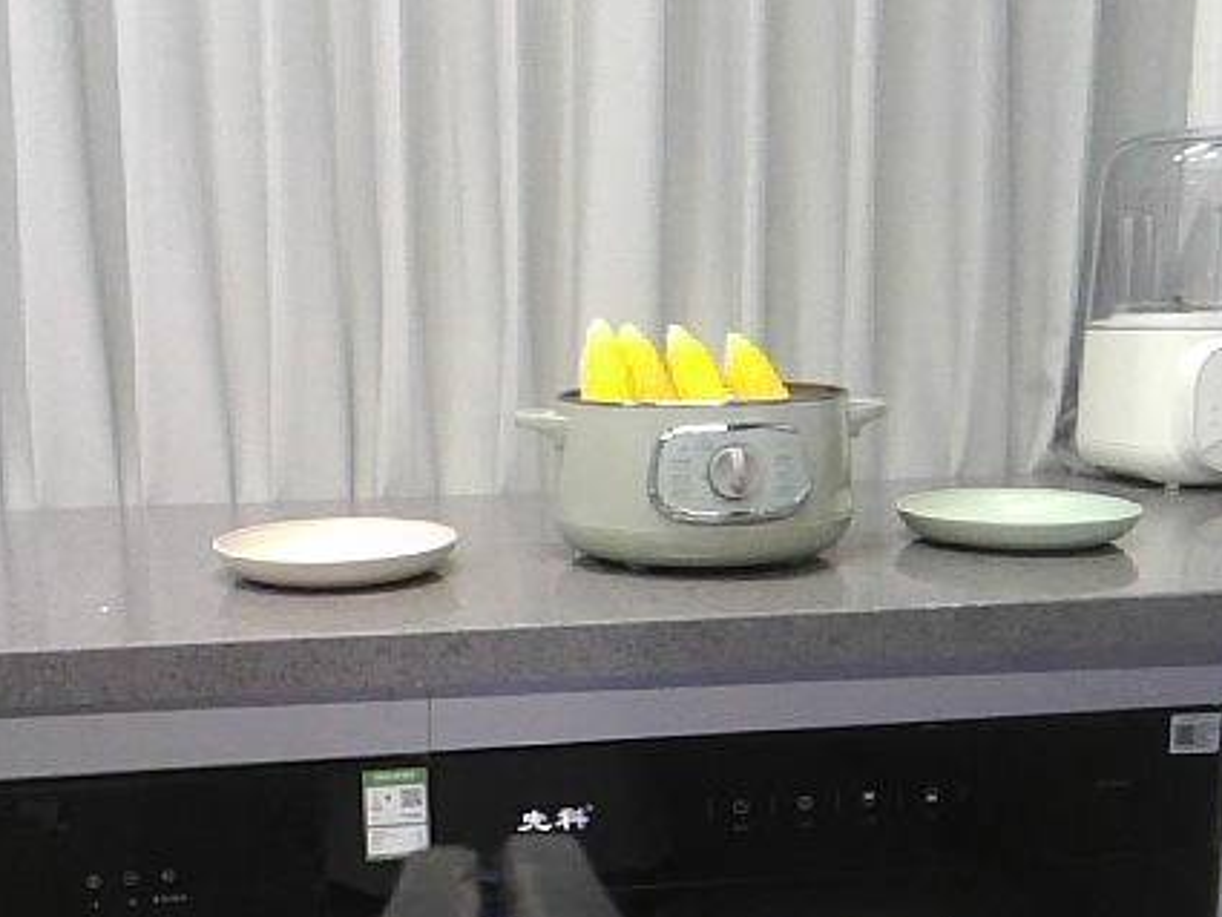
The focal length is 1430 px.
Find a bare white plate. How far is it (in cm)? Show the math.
Pixel: (303, 556)
Edge pixels: (217, 553), (447, 553)
Size in pixels = 447 - 217 = 230 px
Physical size ~ 17.6 cm
Distance = focal length * physical size / size in pixels = 1430 * 17.6 / 230 = 109.4 cm
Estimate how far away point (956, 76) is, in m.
1.541
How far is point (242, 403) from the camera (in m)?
1.542
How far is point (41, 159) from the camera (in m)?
1.449
